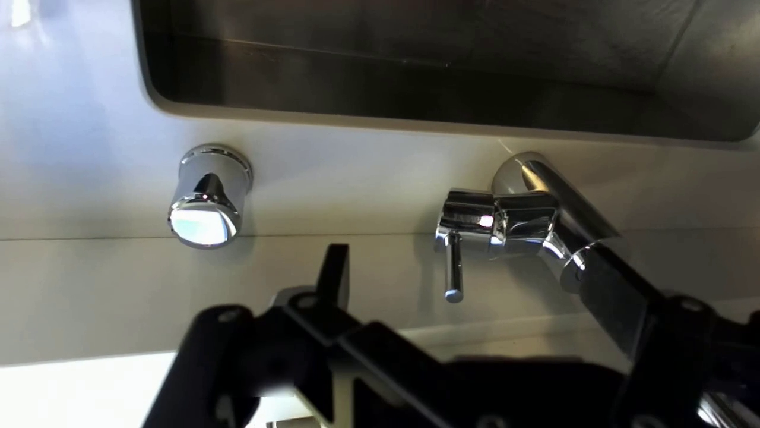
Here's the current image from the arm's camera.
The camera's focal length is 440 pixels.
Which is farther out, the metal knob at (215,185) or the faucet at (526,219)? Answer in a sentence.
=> Measured from the camera, the farther of the metal knob at (215,185) and the faucet at (526,219) is the faucet.
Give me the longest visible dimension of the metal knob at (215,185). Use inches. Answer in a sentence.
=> Taking its longest dimension, the metal knob at (215,185) measures about 2.7 in.
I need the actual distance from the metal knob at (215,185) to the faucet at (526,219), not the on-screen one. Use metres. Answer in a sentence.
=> The metal knob at (215,185) and the faucet at (526,219) sit about 0.203 m from each other.
